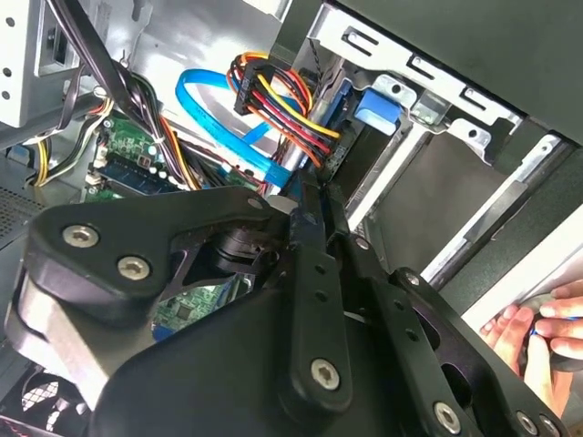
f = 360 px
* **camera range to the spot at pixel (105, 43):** 23.2 cm
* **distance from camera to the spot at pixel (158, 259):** 7.3 cm
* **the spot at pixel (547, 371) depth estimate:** 34.3 cm
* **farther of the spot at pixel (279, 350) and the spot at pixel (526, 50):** the spot at pixel (526, 50)
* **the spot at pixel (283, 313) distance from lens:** 7.8 cm
